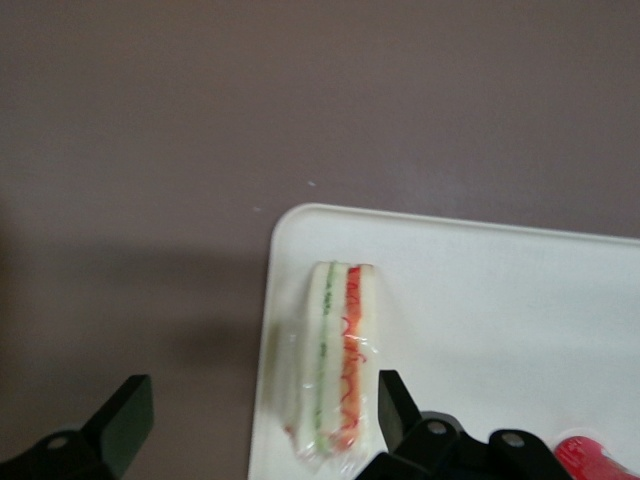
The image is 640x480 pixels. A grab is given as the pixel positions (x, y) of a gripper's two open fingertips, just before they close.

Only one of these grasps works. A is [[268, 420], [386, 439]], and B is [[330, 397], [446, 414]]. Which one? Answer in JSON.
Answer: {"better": "A", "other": "finger_hits_object"}

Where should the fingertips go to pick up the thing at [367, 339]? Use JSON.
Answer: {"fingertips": [[284, 382], [376, 443]]}

